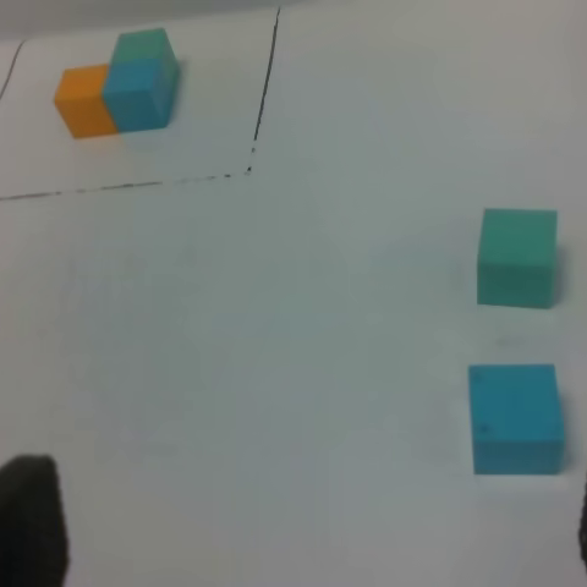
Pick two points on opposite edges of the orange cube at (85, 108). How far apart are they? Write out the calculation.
Real span ~ 5.2 cm
Opposite edges: (79, 67), (89, 136)
Span in pixels = sqrt((89 - 79)**2 + (136 - 67)**2) = 70 px
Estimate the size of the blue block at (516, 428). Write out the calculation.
Real span ~ 5.0 cm
Opposite edges: (515, 366), (518, 474)
Span in pixels = sqrt((518 - 515)**2 + (474 - 366)**2) = 108 px
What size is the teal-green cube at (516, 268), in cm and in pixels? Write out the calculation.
Real span ~ 5.2 cm
Opposite edges: (515, 305), (518, 210)
Span in pixels = sqrt((518 - 515)**2 + (305 - 210)**2) = 95 px
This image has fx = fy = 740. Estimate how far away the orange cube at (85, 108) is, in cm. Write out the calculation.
Distance from the camera = focal length * real span / span in pixels = 740 * 5.2 / 70 = 55.0 cm
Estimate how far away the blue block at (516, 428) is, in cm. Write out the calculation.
Distance from the camera = focal length * real span / span in pixels = 740 * 5.0 / 108 = 34.3 cm
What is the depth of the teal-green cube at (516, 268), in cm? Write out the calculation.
Distance from the camera = focal length * real span / span in pixels = 740 * 5.2 / 95 = 40.5 cm
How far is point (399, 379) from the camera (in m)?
0.40
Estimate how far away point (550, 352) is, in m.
0.39
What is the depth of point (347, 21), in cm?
62.4
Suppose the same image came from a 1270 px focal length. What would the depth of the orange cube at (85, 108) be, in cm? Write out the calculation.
Distance from the camera = focal length * real span / span in pixels = 1270 * 5.2 / 70 = 94.3 cm
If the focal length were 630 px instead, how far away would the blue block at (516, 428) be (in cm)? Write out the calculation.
Distance from the camera = focal length * real span / span in pixels = 630 * 5.0 / 108 = 29.2 cm
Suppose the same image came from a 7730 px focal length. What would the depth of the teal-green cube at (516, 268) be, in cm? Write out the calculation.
Distance from the camera = focal length * real span / span in pixels = 7730 * 5.2 / 95 = 423.1 cm
